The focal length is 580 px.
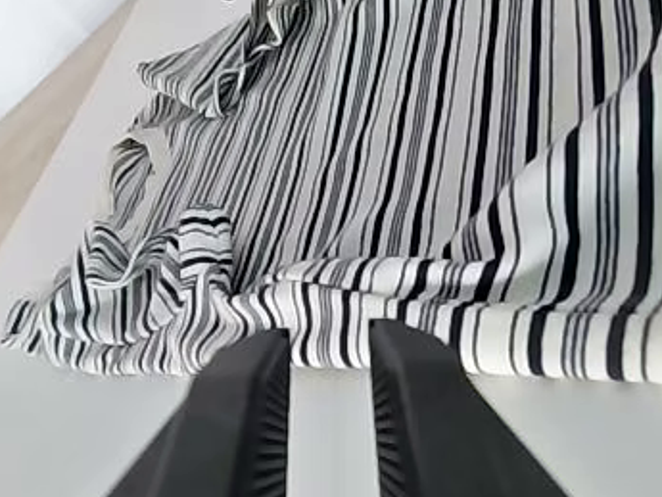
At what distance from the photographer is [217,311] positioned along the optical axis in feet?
0.781

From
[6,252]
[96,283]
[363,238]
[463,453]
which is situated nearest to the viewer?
[463,453]

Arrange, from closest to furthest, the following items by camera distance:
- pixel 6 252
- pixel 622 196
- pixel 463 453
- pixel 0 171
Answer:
1. pixel 463 453
2. pixel 622 196
3. pixel 6 252
4. pixel 0 171

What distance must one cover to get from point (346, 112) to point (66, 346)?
0.656 feet

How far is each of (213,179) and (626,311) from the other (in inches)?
10.15

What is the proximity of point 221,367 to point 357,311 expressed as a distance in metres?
0.108

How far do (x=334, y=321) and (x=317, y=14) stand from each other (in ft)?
0.849

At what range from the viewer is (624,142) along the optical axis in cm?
16.2

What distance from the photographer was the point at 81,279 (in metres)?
0.332

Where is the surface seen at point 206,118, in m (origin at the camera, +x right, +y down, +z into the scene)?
(-0.089, -0.091, 0.420)

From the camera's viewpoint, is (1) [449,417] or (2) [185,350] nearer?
(1) [449,417]

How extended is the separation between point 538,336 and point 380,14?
0.775 feet

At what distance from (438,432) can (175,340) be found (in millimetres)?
206

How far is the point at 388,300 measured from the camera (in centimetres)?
17.6

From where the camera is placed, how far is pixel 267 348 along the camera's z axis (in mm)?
83

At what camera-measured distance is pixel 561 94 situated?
20.2 cm

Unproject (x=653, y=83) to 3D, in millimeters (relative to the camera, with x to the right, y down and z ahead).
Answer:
(85, -43, 168)

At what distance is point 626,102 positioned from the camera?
6.69 inches

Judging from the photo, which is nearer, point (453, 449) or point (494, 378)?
point (453, 449)

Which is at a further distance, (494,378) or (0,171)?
(0,171)

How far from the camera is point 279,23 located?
38.9cm

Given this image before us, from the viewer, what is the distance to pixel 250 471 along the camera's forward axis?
0.060 metres

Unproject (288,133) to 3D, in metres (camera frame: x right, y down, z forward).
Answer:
(-0.023, -0.061, 0.321)
